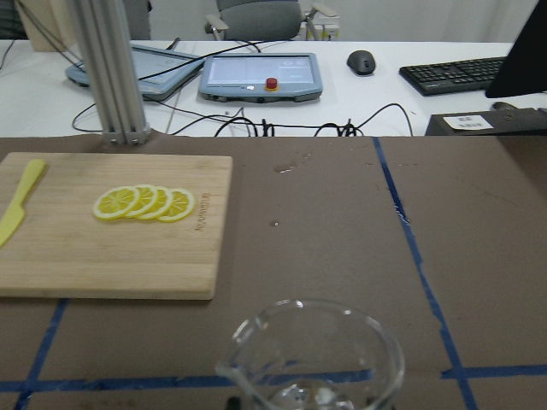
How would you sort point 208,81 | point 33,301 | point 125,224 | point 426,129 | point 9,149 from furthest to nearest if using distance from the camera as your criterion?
point 208,81, point 426,129, point 9,149, point 125,224, point 33,301

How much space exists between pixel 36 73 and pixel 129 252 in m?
0.854

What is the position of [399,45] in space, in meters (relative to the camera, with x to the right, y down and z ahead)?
(0.386, -0.489, 1.221)

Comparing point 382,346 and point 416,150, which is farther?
point 416,150

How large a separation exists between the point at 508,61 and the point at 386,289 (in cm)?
46.1

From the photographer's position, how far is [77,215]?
488 mm

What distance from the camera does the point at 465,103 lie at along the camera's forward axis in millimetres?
960

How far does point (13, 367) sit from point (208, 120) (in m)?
0.628

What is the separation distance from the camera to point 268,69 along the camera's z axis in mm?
1011

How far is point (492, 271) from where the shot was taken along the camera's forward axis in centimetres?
46.2

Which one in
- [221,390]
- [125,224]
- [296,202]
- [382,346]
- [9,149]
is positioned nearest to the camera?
[221,390]

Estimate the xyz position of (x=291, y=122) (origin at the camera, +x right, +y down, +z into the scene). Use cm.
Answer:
(3.9, -18.1, 88.3)

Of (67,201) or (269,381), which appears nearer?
(269,381)

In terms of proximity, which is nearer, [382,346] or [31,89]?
[382,346]

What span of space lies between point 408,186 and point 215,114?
50.1 cm

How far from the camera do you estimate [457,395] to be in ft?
1.168

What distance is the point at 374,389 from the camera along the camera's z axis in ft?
1.195

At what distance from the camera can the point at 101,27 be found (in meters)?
0.504

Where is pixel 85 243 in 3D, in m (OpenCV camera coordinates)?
(-0.219, 0.046, 0.456)

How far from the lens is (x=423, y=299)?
43.1cm

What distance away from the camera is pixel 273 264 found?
0.462 meters

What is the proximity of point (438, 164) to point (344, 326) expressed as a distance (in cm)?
33.2

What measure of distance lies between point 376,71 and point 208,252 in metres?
0.835
